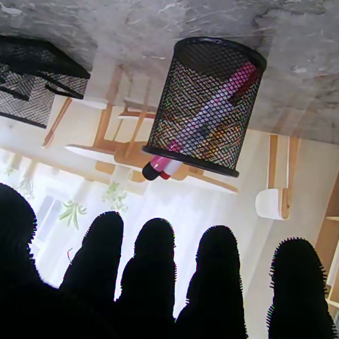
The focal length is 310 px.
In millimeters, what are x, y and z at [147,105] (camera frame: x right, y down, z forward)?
(-42, -117, 576)

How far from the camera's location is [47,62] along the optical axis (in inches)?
15.40

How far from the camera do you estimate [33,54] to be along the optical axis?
14.80 inches

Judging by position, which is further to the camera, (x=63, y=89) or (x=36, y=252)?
(x=36, y=252)

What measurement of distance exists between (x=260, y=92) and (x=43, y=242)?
532 millimetres

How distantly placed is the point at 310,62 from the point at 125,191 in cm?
42.2

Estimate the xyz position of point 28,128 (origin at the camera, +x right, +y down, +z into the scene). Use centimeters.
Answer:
(-37.2, -10.8, 79.2)

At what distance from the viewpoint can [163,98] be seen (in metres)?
0.28

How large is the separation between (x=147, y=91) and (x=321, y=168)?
0.954 ft

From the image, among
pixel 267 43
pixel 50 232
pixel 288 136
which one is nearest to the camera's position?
pixel 267 43

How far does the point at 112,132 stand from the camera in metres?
0.68

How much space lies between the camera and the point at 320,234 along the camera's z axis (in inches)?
18.31

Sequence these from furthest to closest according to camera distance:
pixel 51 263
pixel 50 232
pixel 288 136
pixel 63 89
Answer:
pixel 50 232 > pixel 51 263 > pixel 288 136 > pixel 63 89

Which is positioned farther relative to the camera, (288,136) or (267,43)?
(288,136)

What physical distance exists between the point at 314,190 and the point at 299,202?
1.09 inches

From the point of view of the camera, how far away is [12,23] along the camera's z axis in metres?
0.33

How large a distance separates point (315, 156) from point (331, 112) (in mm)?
170

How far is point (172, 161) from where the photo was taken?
30.4cm

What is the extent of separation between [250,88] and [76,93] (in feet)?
0.86

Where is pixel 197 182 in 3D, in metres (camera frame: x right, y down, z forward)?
(0.047, 0.023, 0.555)

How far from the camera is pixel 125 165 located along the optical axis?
0.63 metres

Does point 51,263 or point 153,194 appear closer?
point 153,194

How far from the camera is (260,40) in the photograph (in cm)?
23.3
